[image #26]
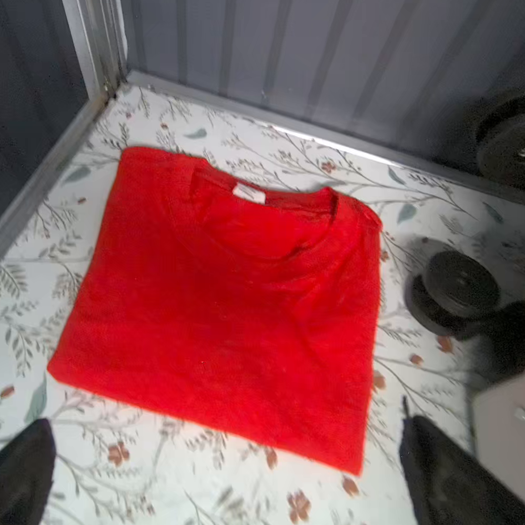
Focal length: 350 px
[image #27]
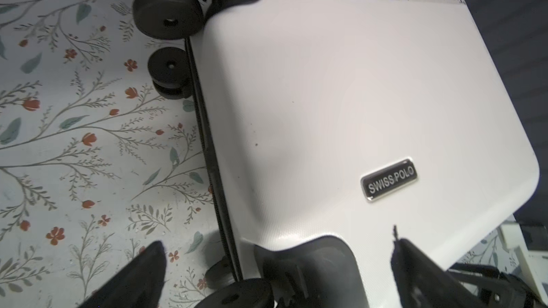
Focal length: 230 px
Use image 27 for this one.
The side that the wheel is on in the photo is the left.
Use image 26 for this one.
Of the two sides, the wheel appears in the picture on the right.
